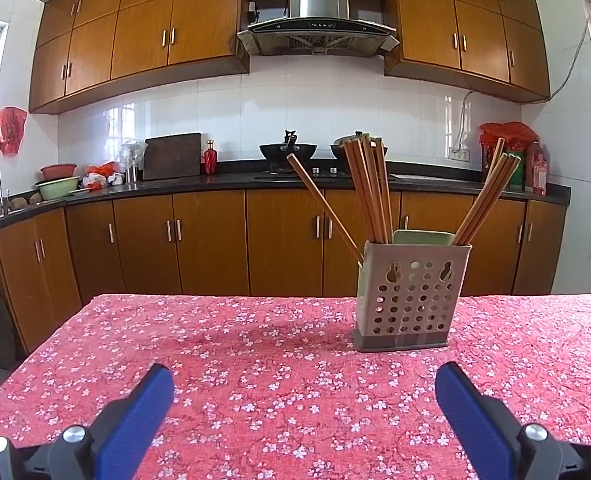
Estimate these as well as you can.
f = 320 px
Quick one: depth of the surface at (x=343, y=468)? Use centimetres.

Approximately 20.3 cm.

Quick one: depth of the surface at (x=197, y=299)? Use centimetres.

Approximately 52.1 cm.

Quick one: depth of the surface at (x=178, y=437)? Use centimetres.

Approximately 23.0 cm.

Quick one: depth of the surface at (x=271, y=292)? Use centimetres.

Approximately 162.9 cm.

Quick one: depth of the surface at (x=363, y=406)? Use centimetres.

Approximately 27.5 cm.

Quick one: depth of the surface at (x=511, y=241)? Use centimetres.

Approximately 151.1 cm.

